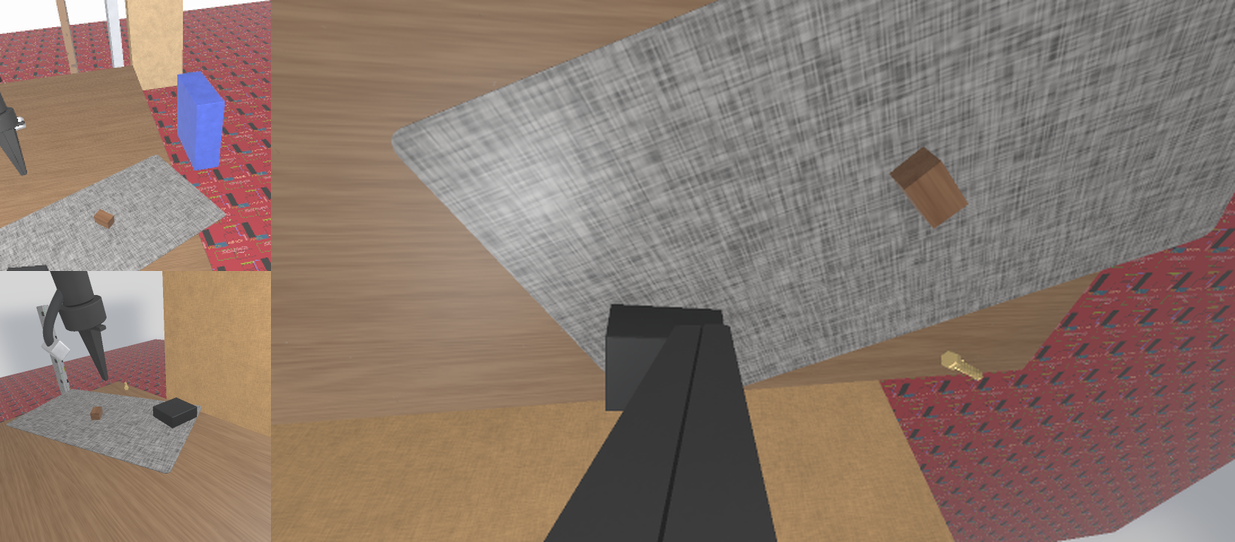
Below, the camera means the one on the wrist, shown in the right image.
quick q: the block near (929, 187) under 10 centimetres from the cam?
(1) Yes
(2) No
2

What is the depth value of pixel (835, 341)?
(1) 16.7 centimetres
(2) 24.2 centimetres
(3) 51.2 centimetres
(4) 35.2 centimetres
4

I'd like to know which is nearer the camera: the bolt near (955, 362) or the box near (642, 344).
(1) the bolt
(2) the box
2

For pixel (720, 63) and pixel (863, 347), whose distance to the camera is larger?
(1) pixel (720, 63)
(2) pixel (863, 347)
2

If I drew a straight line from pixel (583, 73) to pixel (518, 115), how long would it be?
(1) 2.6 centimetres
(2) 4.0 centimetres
2

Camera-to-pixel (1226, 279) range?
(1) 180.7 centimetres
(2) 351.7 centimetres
1

